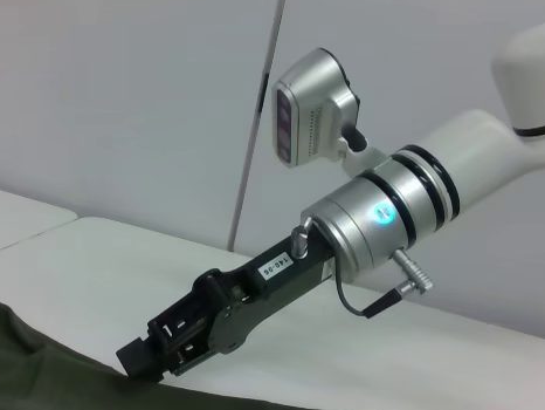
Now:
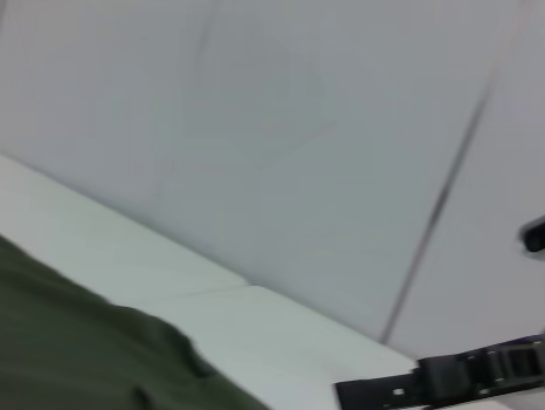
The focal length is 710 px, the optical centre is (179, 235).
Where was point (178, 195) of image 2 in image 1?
out of view
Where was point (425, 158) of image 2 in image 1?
[237, 44]
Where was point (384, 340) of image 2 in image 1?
[230, 246]
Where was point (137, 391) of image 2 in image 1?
out of view
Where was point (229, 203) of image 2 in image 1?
[39, 131]
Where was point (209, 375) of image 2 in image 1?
[39, 348]
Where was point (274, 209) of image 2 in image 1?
[89, 129]
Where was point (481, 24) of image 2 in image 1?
out of view
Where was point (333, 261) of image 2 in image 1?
[164, 175]
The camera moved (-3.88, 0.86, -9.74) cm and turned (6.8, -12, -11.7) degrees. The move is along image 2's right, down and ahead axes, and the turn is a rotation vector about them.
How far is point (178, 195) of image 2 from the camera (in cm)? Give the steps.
Same point in image 1: out of view, so can't triangulate
Depth ≈ 104.5 cm
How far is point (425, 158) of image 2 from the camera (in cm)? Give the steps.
Same point in image 1: (237, 44)
Lens distortion: small
Corrected for the turn = (237, 44) rotated by (-6.8, 12, 11.7) degrees = (418, 157)
Parallax in x = 418 - 425 = -7 px, too small to triangulate
Depth ≈ 84.3 cm
